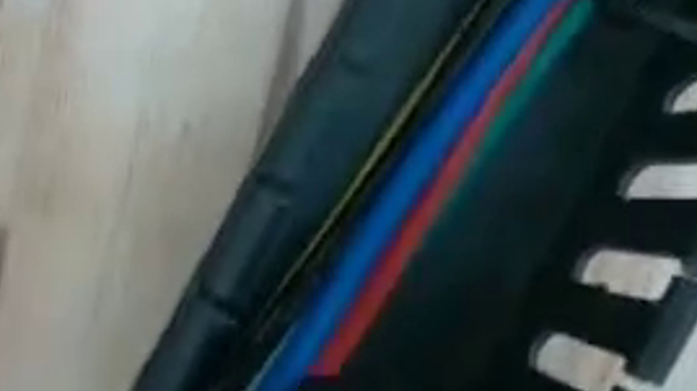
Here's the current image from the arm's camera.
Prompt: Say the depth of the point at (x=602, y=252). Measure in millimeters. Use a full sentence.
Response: The point at (x=602, y=252) is at a depth of 138 millimeters.

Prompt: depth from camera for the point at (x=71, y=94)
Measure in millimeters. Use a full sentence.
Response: Relative to the camera, the point at (x=71, y=94) sits at a depth of 122 millimeters.

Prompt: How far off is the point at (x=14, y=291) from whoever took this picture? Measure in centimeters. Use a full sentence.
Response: Seen from the camera, the point at (x=14, y=291) lies at a depth of 11.8 centimeters.

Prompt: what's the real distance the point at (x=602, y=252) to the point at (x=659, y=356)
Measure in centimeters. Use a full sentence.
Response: Measured in 3D, the distance from the point at (x=602, y=252) to the point at (x=659, y=356) is 2.7 centimeters.

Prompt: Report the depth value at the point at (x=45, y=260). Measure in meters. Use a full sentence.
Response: Relative to the camera, the point at (x=45, y=260) sits at a depth of 0.119 meters.

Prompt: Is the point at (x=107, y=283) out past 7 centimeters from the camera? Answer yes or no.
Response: Yes

